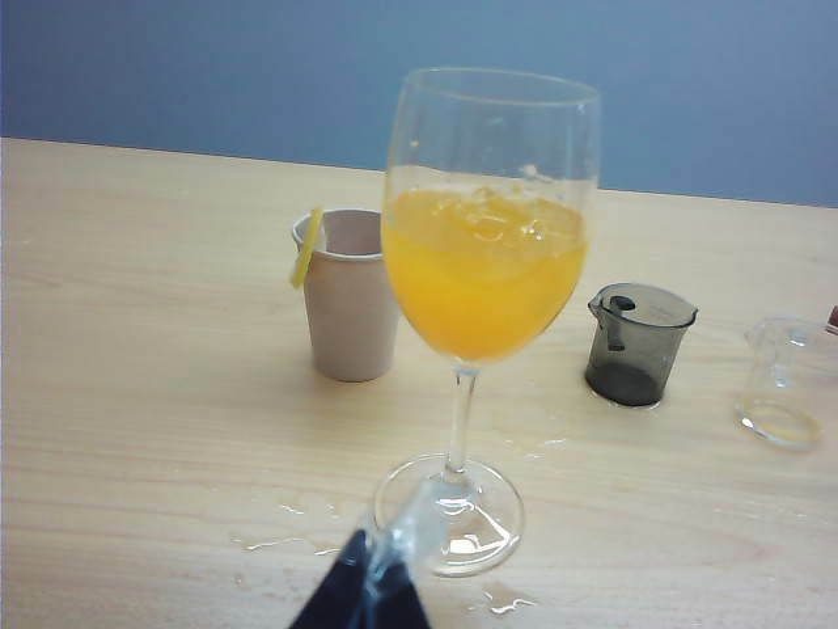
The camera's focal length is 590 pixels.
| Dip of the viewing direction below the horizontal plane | 30 degrees |
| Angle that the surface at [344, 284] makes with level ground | 84 degrees |
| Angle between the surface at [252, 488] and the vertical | 90 degrees |
